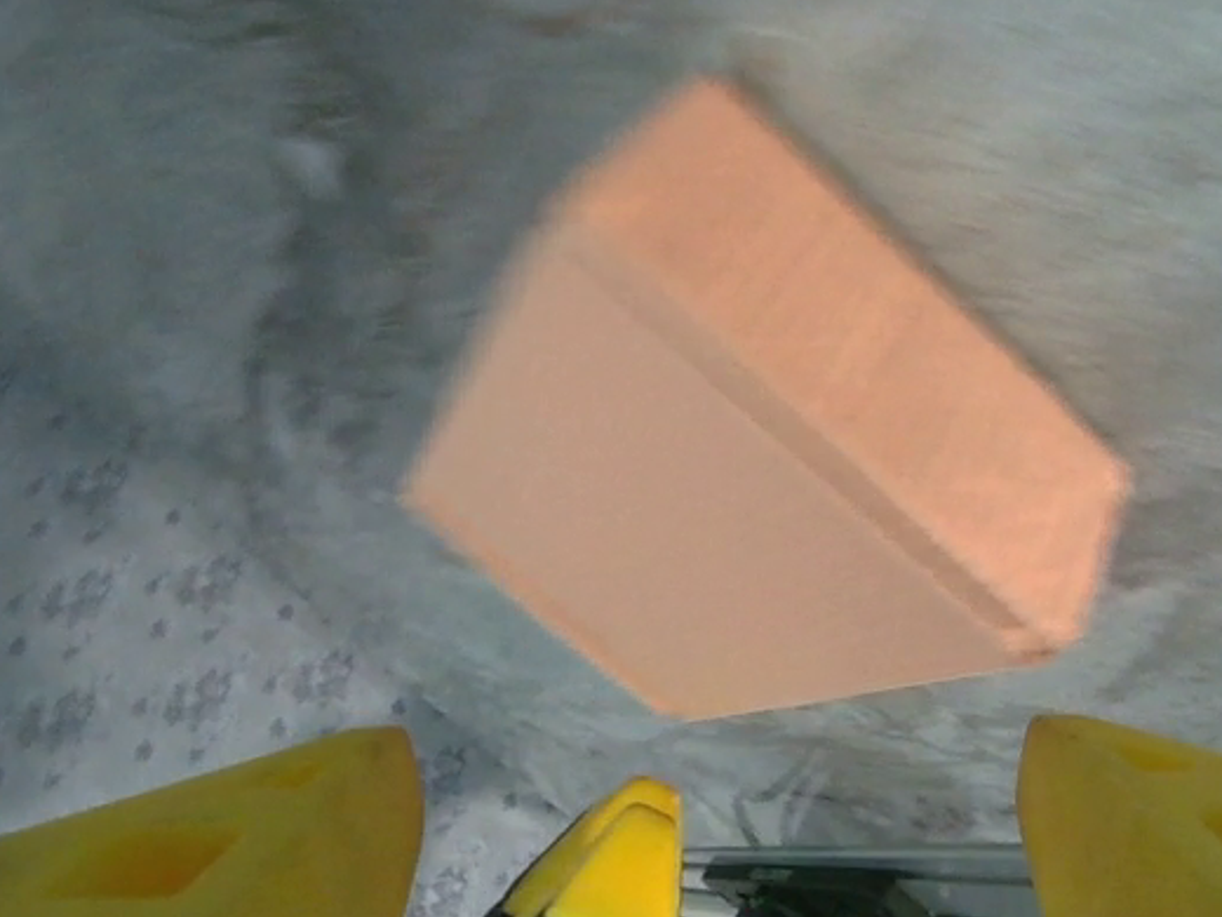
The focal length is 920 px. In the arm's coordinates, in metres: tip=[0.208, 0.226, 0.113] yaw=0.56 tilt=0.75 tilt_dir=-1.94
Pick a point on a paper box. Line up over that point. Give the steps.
Paper box: at (755, 419)
Spot straight below the gripper: (1070, 274)
Offset right in the picture ≈ -0.027 m
Offset up in the picture ≈ -0.010 m
Picture right, in the arm's axes = (cos(yaw), sin(yaw)) = (cos(0.56), sin(0.56)) = (0.847, 0.531)
Picture up, in the arm's axes = (-sin(yaw), cos(yaw)) = (-0.531, 0.847)
Move = offset right · picture right + offset up · picture up = -0.027 · (0.847, 0.531) + (-0.010) · (-0.531, 0.847) = (-0.018, -0.023) m
New position = tip + move = (0.208, 0.226) + (-0.018, -0.023) = (0.190, 0.203) m
Distance to move = √((-0.018)² + (-0.023)²) = 0.029 m
Lined up before the move (within 0.02 m)? 0.029 ≥ 0.02, so no
